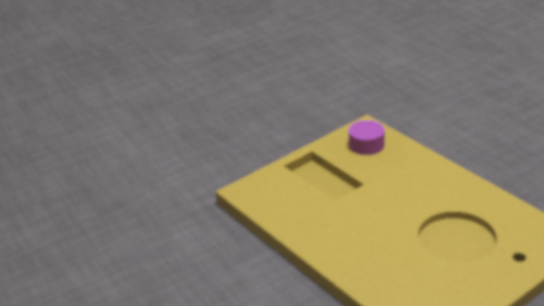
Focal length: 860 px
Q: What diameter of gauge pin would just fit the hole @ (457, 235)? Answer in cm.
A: 3.7
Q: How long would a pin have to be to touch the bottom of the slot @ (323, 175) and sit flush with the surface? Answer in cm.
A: 0.6
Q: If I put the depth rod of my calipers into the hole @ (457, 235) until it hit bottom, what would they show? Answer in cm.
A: 0.4
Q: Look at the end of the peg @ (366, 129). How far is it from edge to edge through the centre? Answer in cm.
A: 2.0
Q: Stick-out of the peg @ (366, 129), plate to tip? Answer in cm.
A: 1.0
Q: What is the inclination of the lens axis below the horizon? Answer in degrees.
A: 34
